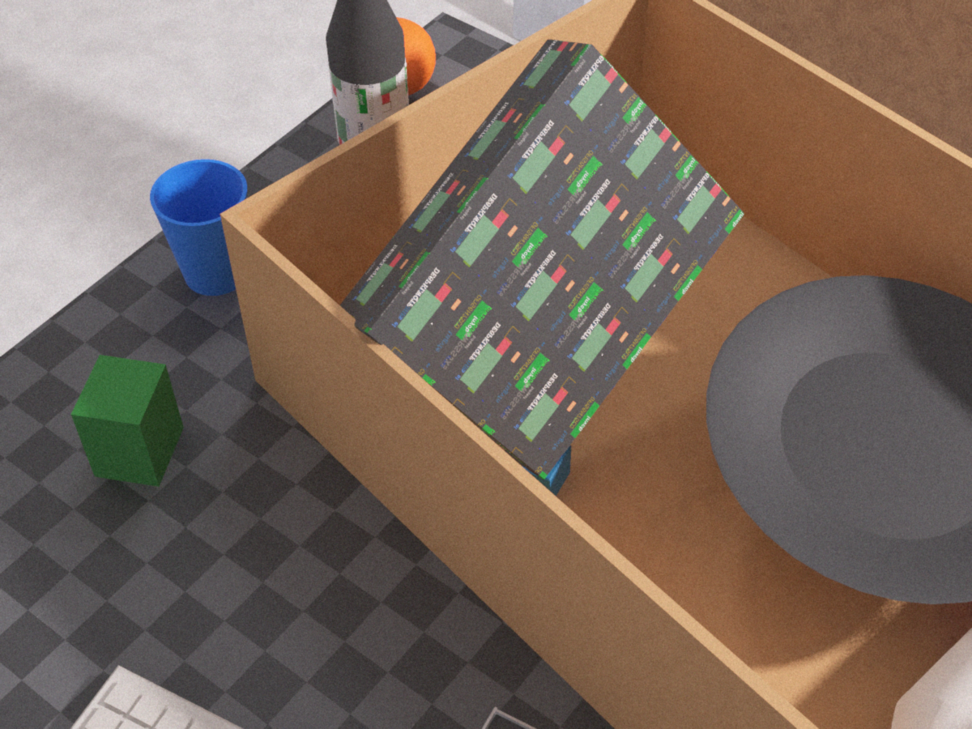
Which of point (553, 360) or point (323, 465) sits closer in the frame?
point (553, 360)

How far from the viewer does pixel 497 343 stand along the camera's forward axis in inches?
34.99

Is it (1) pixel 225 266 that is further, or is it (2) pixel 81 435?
(1) pixel 225 266

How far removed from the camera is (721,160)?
1.140 meters

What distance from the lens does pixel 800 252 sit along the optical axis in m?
1.125

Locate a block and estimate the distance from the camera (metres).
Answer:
(128, 419), 0.943 metres

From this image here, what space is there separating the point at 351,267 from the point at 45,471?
0.260 m

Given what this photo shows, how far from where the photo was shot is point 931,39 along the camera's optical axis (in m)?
1.457

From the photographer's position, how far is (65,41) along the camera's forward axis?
257.3 cm

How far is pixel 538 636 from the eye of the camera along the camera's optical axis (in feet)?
2.922

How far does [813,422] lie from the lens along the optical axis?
92.8 cm

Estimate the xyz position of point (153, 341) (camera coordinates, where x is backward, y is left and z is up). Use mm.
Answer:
(-1081, 251, 17)

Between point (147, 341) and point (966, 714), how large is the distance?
0.634 metres

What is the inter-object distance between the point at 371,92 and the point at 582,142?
0.273 m

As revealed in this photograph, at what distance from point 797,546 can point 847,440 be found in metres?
0.099

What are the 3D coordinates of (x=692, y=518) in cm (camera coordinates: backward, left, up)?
(-96.9, -14.0, -10.5)

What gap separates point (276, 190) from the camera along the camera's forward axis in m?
0.938

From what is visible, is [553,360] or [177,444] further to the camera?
[177,444]
